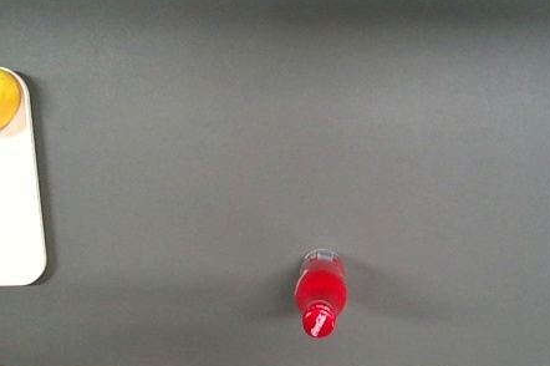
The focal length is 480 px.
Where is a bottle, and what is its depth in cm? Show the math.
Pixel: (321, 293)
Endpoints: (295, 293), (346, 293)
Size in pixels = 346 - 295 = 51 px
True size ≈ 5.3 cm
Depth = focal length × true size / size in pixels = 480 × 5.3 / 51 = 49.9 cm
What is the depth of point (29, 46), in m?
0.58
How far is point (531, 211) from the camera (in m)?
0.57
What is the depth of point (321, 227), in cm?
58.8
